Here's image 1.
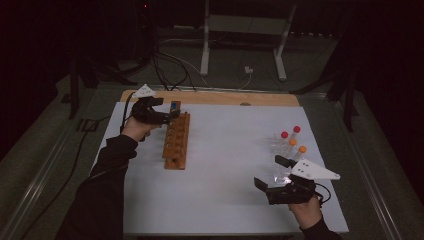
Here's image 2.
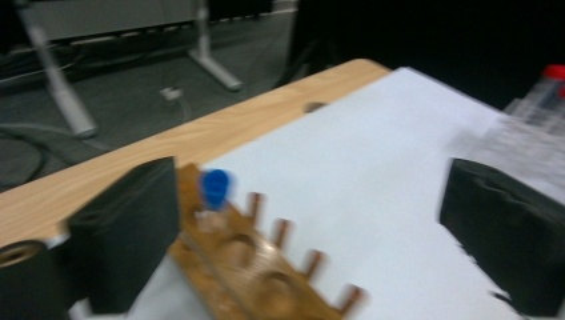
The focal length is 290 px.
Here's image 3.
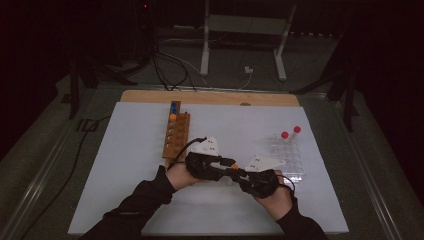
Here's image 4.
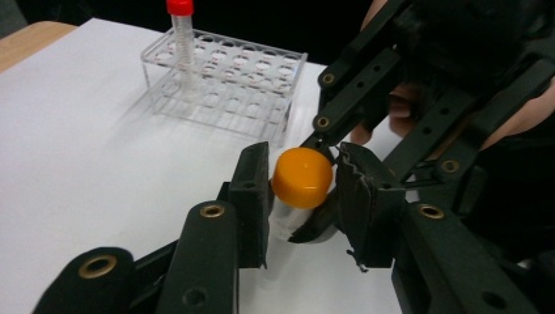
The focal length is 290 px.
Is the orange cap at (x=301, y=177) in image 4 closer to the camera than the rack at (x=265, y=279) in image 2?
Yep.

